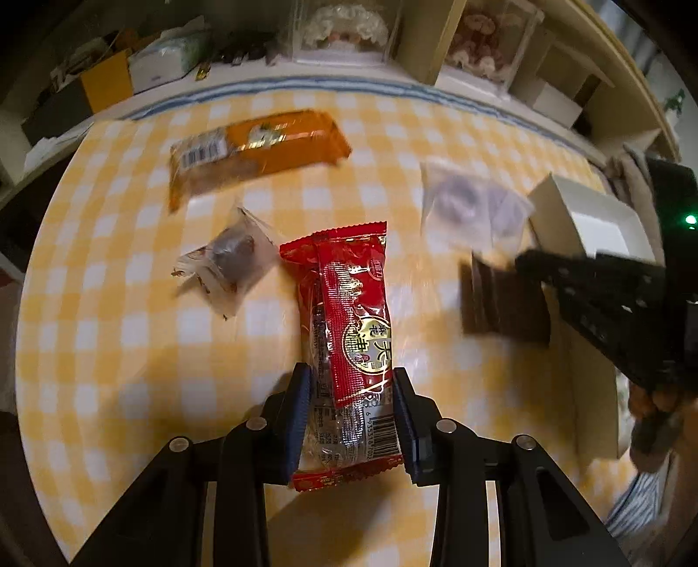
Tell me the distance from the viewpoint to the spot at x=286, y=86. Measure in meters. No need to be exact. 0.21 m, roughly.
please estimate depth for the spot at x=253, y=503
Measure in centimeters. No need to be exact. About 5 cm from the camera.
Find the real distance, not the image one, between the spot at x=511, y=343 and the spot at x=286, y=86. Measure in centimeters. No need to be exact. ~31 cm
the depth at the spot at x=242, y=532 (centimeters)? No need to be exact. Roughly 4 cm.
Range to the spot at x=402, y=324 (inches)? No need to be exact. Its depth is about 7 in.
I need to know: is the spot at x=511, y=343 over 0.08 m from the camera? yes
